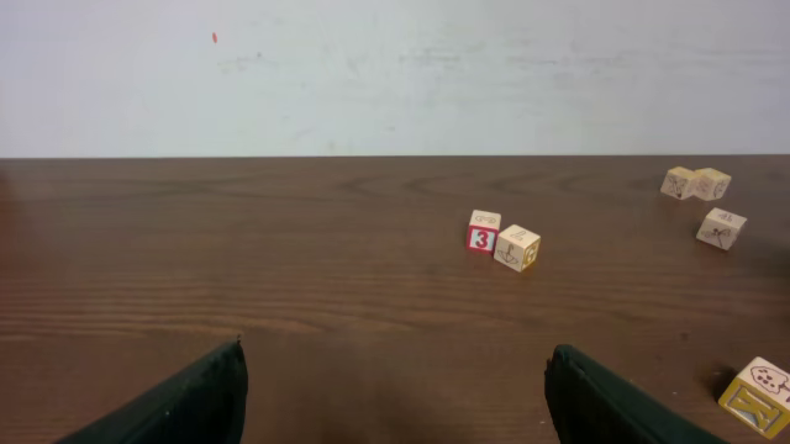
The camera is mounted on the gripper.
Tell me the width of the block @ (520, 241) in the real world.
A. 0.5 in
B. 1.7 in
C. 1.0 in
B. 1.7 in
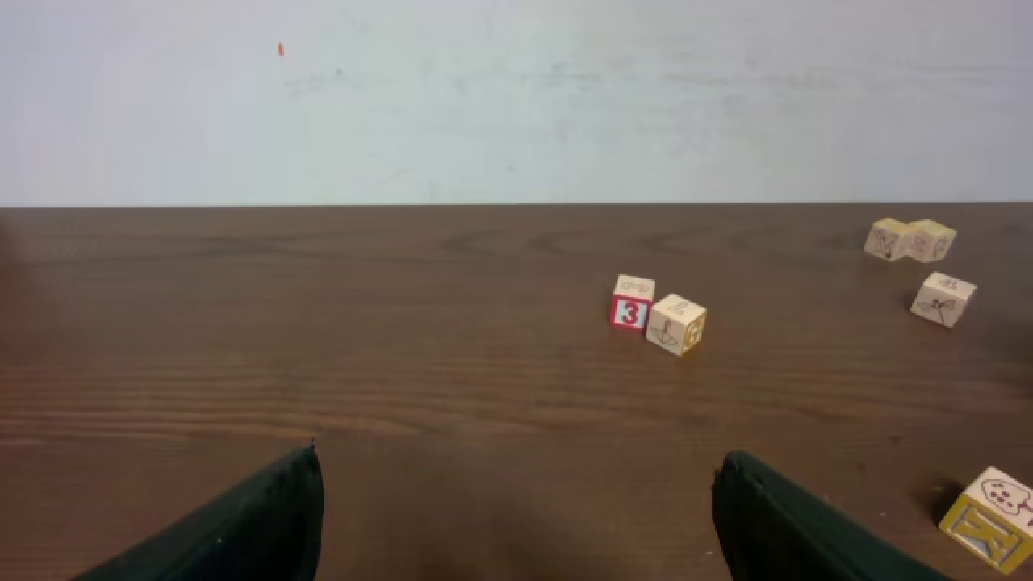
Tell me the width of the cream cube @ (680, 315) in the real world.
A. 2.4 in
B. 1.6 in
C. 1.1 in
B. 1.6 in
